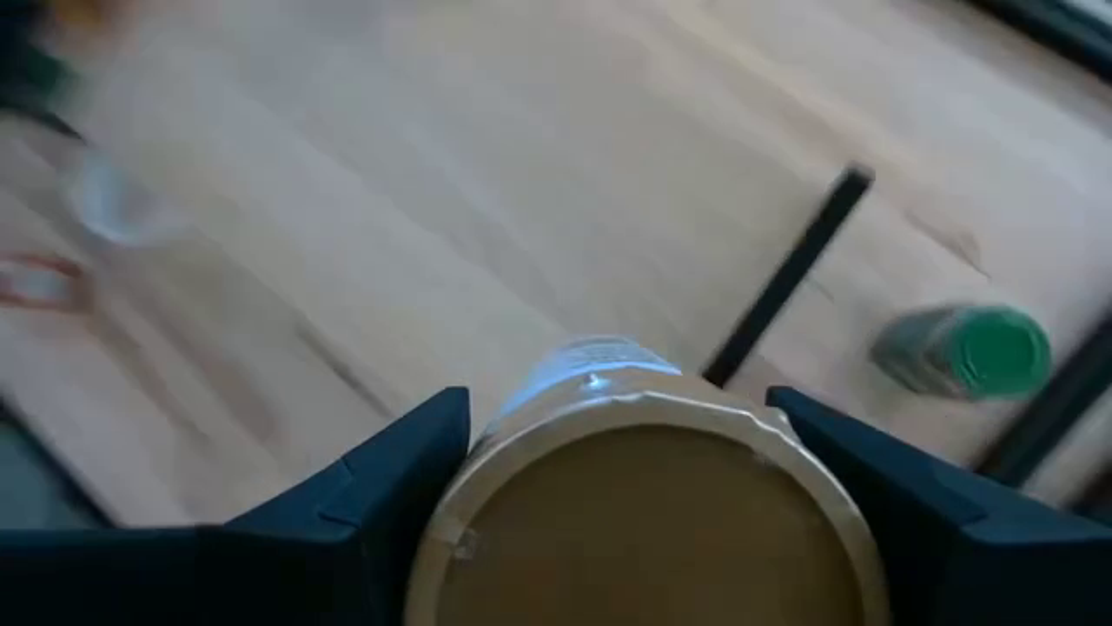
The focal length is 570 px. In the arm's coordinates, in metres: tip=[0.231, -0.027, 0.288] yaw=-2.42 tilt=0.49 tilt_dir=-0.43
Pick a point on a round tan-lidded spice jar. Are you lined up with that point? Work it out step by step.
Round tan-lidded spice jar: at (647, 512)
Where the gripper would land: (621, 412)
Offset right in the picture ≈ 0.007 m
Offset up in the picture ≈ -0.009 m
Picture right, in the arm's axes = (cos(yaw), sin(yaw)) = (cos(-2.42), sin(-2.42)) = (-0.751, -0.661)
Picture up, in the arm's axes = (-sin(yaw), cos(yaw)) = (0.661, -0.751)
Move = offset right × picture right + offset up × picture up = 0.007 × (-0.751, -0.661) + (-0.009) × (0.661, -0.751) = (-0.011, 0.002) m
Goal = tip + move = (0.231, -0.027) + (-0.011, 0.002) = (0.220, -0.025) m
Length of the move = √((-0.011)² + 0.002²) = 0.011 m
Lined up (within 0.02 m)? 0.011 < 0.02, so yes
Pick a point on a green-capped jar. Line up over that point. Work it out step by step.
Green-capped jar: at (965, 353)
Where the gripper would land: (621, 412)
Offset right in the picture ≈ 0.144 m
Offset up in the picture ≈ 0.014 m
Picture right, in the arm's axes = (cos(yaw), sin(yaw)) = (cos(-2.42), sin(-2.42)) = (-0.751, -0.661)
Picture up, in the arm's axes = (-sin(yaw), cos(yaw)) = (0.661, -0.751)
Move = offset right × picture right + offset up × picture up = 0.144 × (-0.751, -0.661) + 0.014 × (0.661, -0.751) = (-0.099, -0.106) m
Goal = tip + move = (0.231, -0.027) + (-0.099, -0.106) = (0.132, -0.133) m
Length of the move = √((-0.099)² + (-0.106)²) = 0.145 m
Lined up to begin with (within 0.02 m)? 0.145 ≥ 0.02, so no
